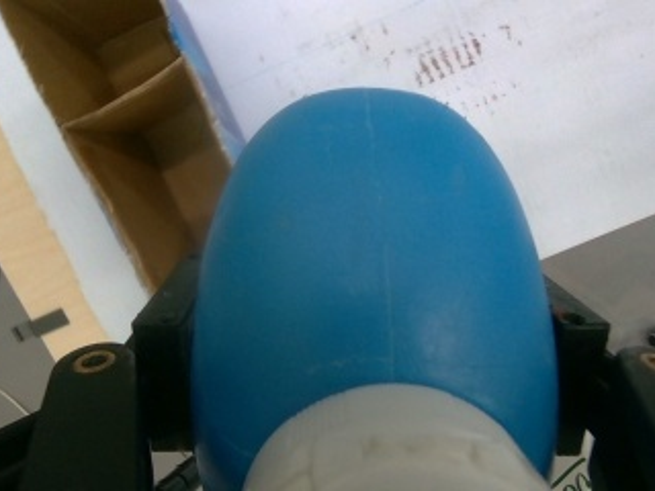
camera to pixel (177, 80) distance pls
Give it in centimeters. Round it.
32
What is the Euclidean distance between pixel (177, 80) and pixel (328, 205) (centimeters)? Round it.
30
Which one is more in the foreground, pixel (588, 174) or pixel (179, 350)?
pixel (179, 350)
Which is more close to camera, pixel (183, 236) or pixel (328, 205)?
pixel (328, 205)
